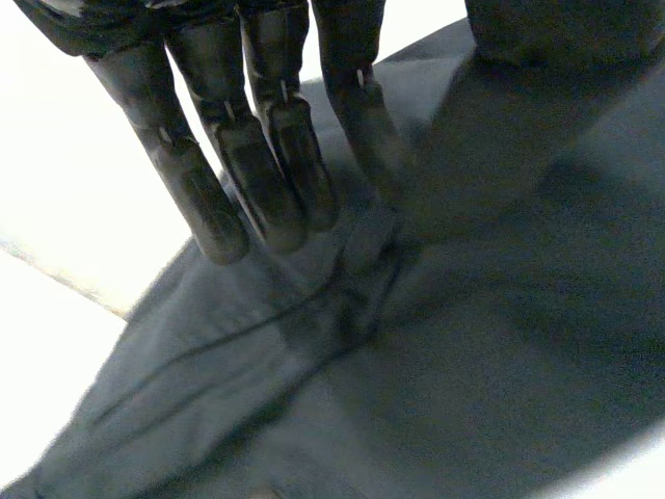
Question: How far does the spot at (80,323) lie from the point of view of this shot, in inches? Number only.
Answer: 16.9

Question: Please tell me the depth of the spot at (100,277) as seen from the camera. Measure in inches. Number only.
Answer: 18.8

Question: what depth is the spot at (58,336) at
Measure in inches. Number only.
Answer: 15.5

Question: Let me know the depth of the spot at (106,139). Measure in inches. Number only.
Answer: 17.5

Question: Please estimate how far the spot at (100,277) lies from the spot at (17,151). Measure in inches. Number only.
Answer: 6.1

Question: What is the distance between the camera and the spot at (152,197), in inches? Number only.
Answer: 18.7

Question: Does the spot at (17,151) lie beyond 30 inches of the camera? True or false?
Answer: False

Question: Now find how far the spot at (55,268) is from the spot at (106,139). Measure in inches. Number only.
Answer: 6.2

